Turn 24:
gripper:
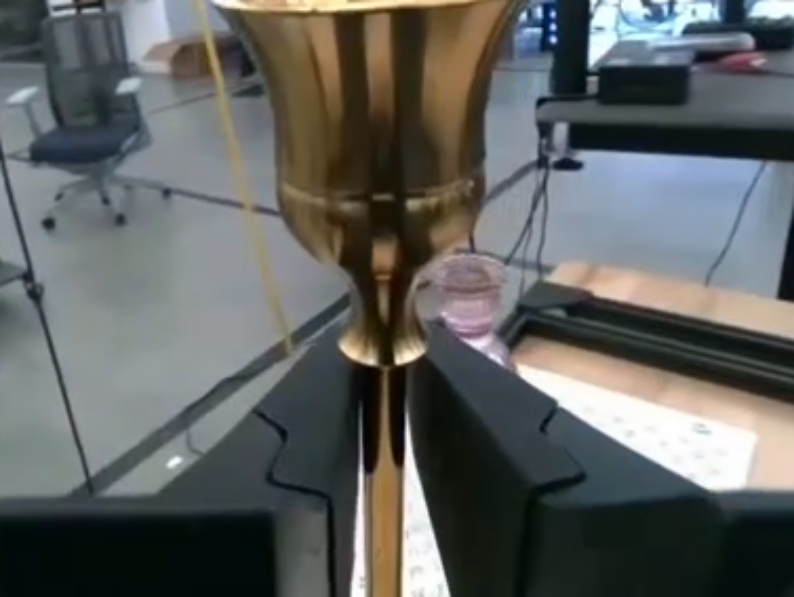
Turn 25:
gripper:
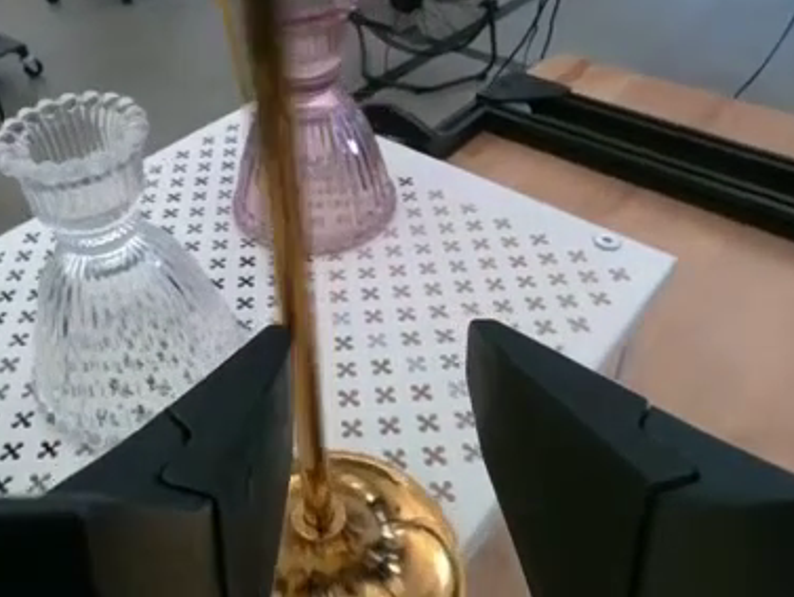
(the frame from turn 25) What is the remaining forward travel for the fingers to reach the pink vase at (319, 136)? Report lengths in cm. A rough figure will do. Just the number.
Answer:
16
